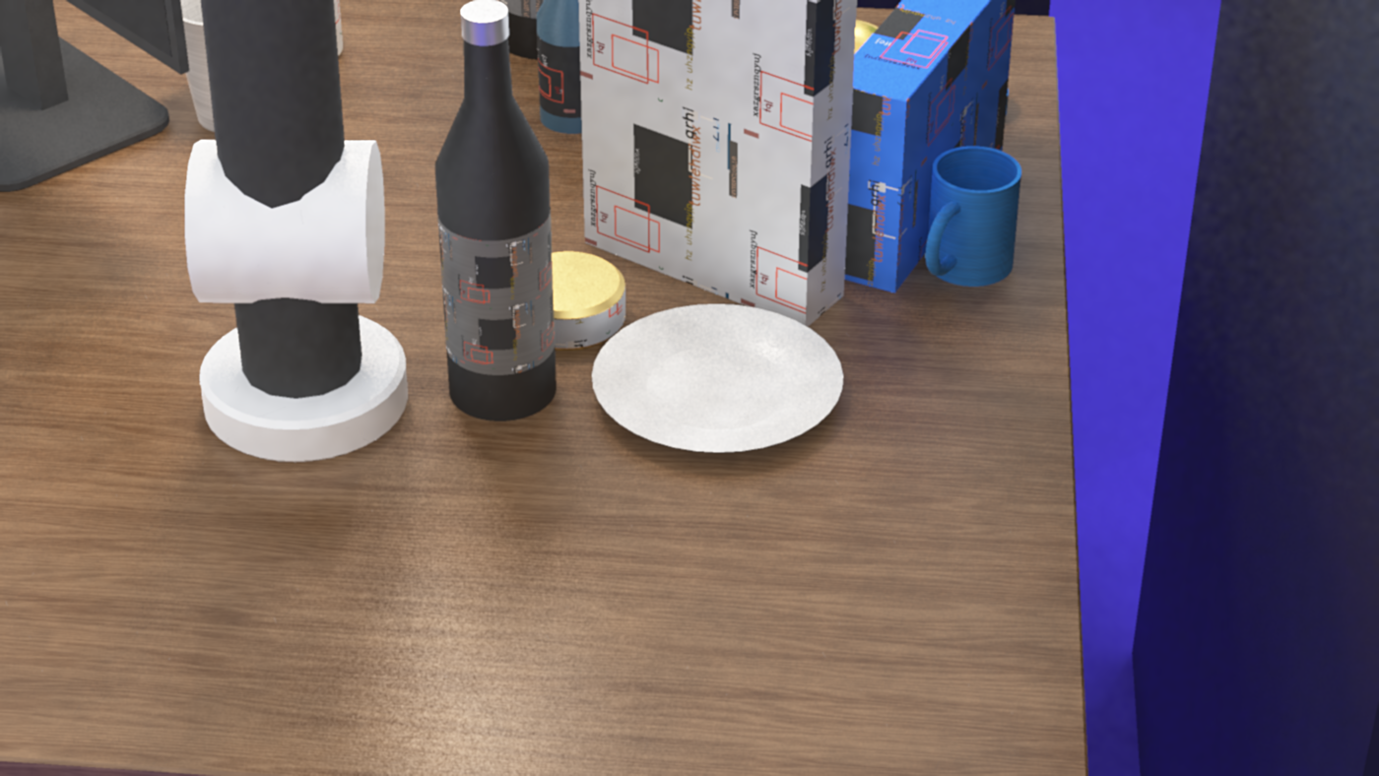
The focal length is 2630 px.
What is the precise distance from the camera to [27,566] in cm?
170.8

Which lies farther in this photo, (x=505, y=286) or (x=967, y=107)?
(x=967, y=107)

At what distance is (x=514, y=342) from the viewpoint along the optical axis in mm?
1798

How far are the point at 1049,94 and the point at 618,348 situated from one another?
1.715ft

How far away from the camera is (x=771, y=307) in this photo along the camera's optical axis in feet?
6.347

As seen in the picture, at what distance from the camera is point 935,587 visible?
1.694 meters

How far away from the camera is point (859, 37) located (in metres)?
2.269

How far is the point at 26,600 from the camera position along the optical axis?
1.682 metres

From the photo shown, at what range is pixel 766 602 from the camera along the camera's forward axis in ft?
5.518

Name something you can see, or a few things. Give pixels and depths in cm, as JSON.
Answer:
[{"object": "box", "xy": [916, 118], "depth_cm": 189.8}, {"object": "bottle", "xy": [494, 237], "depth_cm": 174.5}]

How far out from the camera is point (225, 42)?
65.08 inches

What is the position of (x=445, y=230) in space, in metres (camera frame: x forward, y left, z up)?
(1.761, 0.163, 0.105)

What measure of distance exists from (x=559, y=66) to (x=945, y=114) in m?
0.337

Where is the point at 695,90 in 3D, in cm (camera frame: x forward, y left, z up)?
(187.1, -0.5, 21.2)

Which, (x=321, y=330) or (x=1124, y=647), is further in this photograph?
(x=1124, y=647)

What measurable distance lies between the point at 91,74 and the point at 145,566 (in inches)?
25.30

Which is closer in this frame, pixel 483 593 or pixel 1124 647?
pixel 483 593

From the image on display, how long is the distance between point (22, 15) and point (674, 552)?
771mm
